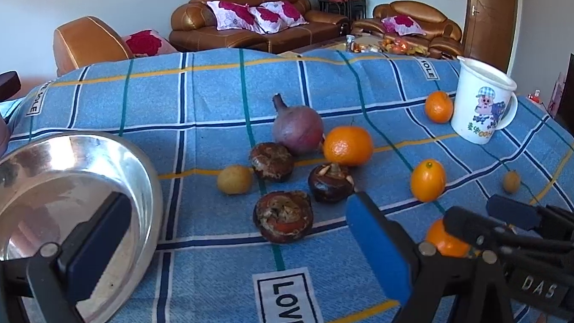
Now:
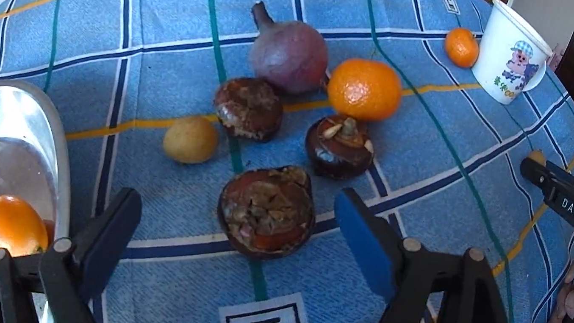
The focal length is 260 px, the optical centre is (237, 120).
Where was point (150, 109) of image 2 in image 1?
[205, 164]
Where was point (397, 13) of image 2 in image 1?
[382, 91]
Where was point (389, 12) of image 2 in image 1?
[375, 91]
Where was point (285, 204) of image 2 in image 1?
[294, 206]
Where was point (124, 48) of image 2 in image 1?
[181, 123]
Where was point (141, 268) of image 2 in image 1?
[201, 252]
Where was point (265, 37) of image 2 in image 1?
[282, 116]
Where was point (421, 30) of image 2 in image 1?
[403, 100]
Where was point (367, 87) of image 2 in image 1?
[345, 143]
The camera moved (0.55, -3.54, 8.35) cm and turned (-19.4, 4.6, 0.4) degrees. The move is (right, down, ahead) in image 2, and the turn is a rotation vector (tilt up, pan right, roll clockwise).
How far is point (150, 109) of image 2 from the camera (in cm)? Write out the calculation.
In image 1: (205, 164)
Lens distortion: small
With the camera's turn undone = (205, 164) rotated by (19.4, -4.6, -0.4) degrees = (183, 75)
Shift in y = 75 - 109 = -34 px
Pixels from centre = 75 - 120 = -45 px
Depth = (focal length × move down - pixels from centre × move ahead) / shift = (260 × (-3.54) - (-45) × 8.35) / (-34) = (-920.4 - (-375.75)) / (-34) = -544.65 / (-34) = 16.0 cm
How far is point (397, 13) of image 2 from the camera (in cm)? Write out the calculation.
In image 1: (382, 91)
Lens distortion: too large to triangulate
Depth ≈ 22.6 cm
